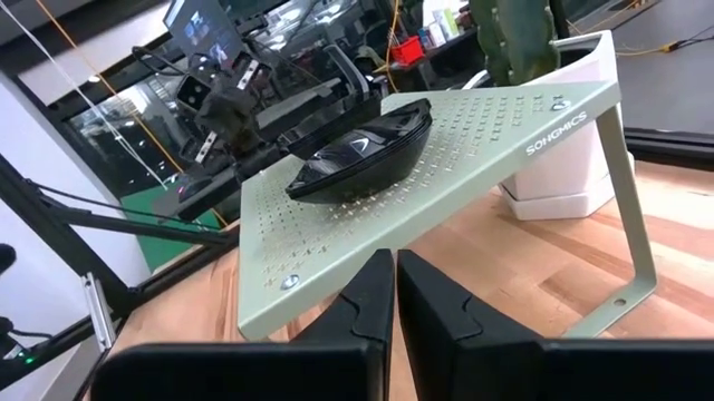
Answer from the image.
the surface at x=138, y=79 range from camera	3.491 metres
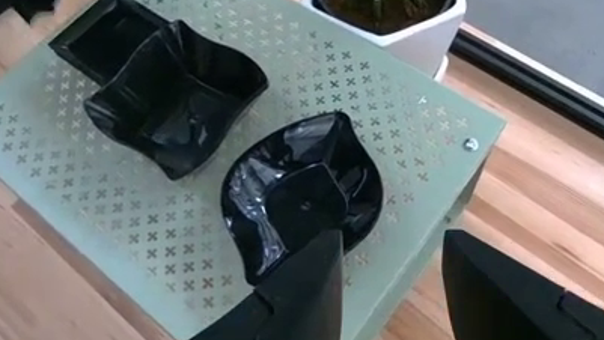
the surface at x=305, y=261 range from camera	0.087 metres
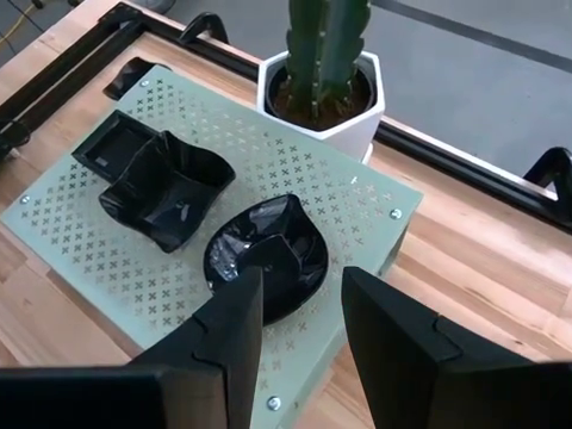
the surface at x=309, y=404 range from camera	0.395 metres
